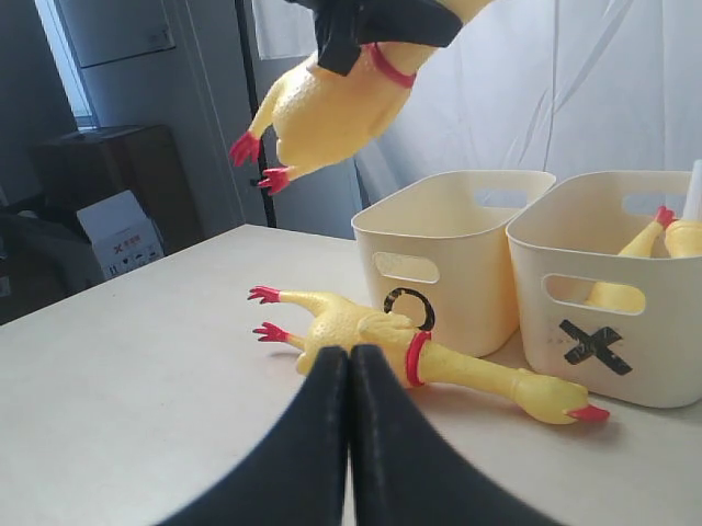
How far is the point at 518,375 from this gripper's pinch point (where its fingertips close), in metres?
0.39

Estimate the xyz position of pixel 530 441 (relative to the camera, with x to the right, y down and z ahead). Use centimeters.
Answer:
(14.8, 16.5, 44.6)

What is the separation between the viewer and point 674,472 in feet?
1.29

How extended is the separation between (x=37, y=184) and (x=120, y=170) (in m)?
0.43

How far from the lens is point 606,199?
63.1 cm

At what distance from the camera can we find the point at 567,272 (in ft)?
1.46

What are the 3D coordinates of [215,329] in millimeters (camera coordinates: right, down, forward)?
(-179, 120, 726)

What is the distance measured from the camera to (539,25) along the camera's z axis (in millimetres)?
768

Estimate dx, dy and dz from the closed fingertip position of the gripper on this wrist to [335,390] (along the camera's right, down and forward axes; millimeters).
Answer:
(-2, -6, -26)

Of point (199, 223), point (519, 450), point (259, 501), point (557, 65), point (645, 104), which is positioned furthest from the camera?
point (199, 223)

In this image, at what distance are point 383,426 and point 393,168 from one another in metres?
1.12

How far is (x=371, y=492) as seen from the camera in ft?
0.22

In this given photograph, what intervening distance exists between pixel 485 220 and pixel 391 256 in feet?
0.74

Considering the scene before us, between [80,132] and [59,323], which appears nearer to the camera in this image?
[59,323]

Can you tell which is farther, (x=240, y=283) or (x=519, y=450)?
(x=240, y=283)

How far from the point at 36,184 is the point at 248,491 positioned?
2486mm

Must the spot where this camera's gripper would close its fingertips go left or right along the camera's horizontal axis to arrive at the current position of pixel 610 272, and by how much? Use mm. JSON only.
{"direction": "right", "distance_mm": 202}

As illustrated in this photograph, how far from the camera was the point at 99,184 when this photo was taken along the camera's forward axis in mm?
2036

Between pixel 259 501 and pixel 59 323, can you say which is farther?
pixel 59 323

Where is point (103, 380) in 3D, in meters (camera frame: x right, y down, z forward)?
(-0.292, 0.168, 0.648)

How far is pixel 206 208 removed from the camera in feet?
7.19

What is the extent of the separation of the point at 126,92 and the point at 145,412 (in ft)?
6.64

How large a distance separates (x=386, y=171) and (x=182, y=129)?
45.62 inches

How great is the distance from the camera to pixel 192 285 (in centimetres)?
88.6

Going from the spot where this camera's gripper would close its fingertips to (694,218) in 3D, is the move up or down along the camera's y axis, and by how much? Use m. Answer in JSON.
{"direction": "up", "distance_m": 0.053}

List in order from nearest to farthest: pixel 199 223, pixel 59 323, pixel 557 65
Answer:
pixel 557 65 < pixel 59 323 < pixel 199 223

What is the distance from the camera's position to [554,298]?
0.47m
